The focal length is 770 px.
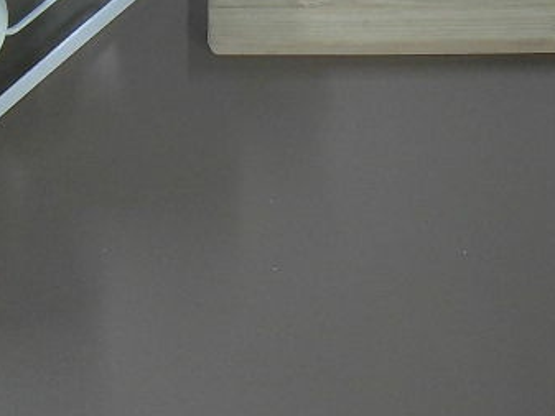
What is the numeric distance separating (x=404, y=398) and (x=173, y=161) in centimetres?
17.4

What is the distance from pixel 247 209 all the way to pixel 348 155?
6.0cm

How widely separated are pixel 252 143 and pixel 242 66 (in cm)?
4.2

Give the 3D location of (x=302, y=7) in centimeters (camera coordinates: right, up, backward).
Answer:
(1.3, 10.4, -40.5)

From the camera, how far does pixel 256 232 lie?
405 mm

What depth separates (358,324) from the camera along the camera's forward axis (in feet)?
1.291

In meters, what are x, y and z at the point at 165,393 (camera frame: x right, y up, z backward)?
(-0.058, -0.096, -0.397)

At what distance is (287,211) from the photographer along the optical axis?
40.5cm

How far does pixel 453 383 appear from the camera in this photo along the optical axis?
385mm

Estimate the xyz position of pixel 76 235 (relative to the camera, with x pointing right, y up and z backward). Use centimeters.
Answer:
(-10.5, -1.5, -41.2)

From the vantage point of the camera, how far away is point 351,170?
405 millimetres

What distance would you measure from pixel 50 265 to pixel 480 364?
23.0 cm

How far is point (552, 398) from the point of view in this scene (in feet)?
1.247

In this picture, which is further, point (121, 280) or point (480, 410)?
point (121, 280)

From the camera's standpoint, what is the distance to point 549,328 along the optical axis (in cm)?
38.5

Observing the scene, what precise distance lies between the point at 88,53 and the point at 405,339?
8.99 inches

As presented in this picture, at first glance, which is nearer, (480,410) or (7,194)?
(480,410)

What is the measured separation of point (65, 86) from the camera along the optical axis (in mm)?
424

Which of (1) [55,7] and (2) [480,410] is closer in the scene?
(2) [480,410]

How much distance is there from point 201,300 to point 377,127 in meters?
0.130

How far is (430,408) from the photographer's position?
384 mm
